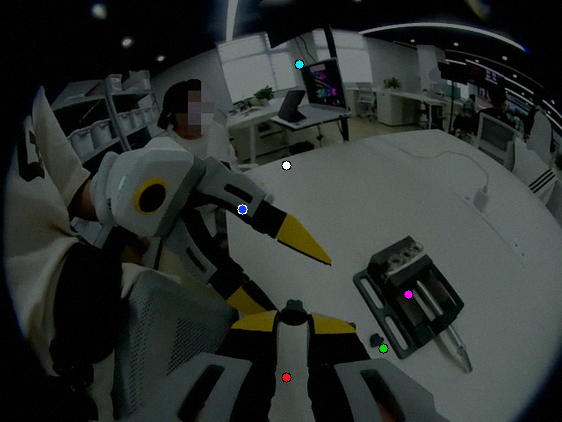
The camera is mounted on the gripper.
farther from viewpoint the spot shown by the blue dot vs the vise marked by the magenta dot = the vise marked by the magenta dot
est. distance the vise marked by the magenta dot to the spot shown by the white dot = 20.3 inches
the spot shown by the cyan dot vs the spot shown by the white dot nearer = the spot shown by the white dot
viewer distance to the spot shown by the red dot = 7.0 inches
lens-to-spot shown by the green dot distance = 7.1 inches
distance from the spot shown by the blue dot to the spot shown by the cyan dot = 186.3 inches
